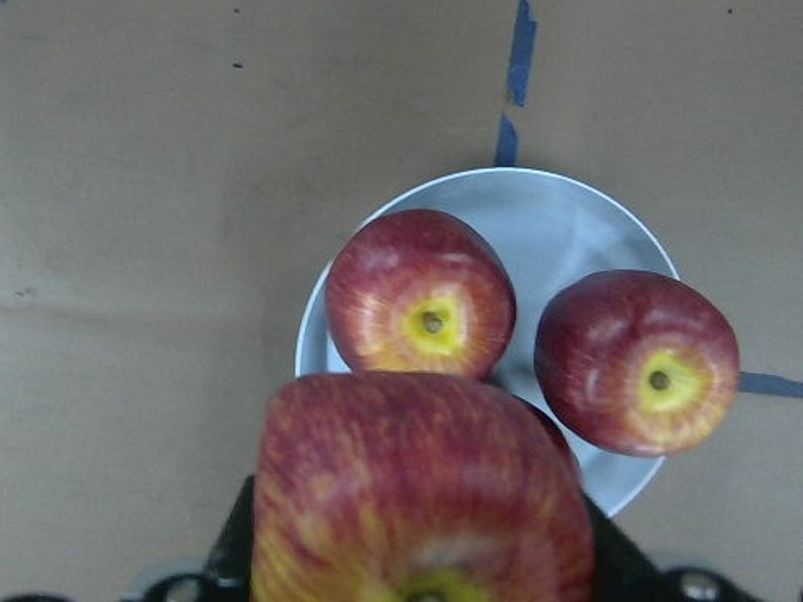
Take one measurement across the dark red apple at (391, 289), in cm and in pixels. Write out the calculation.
Real size ≈ 7.3 cm
Edges: (325, 285), (514, 298)
Apparent size = √((514 - 325)² + (298 - 285)²) = 189 px
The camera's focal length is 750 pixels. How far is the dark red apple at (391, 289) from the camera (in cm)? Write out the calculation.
Depth = focal length · real size / apparent size = 750 · 7.3 / 189 = 29.0 cm
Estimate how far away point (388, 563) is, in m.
0.111
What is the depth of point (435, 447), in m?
0.118
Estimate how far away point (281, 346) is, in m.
0.350
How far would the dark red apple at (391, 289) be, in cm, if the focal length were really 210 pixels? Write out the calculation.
Depth = focal length · real size / apparent size = 210 · 7.3 / 189 = 8.1 cm
